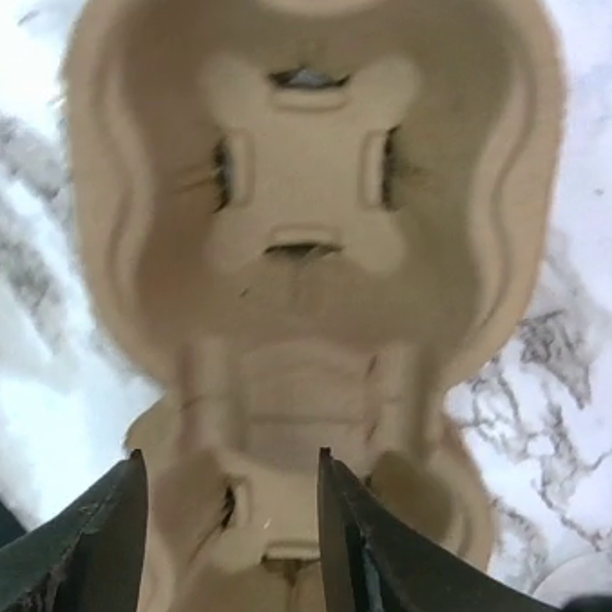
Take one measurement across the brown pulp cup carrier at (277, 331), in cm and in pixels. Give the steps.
Actual span: about 9.7 cm
Endpoints: (104, 331), (511, 331)
Apparent span = 511 - 104 = 407 px
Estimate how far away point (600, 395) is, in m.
0.251
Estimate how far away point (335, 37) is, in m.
0.155
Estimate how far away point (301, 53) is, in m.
0.167
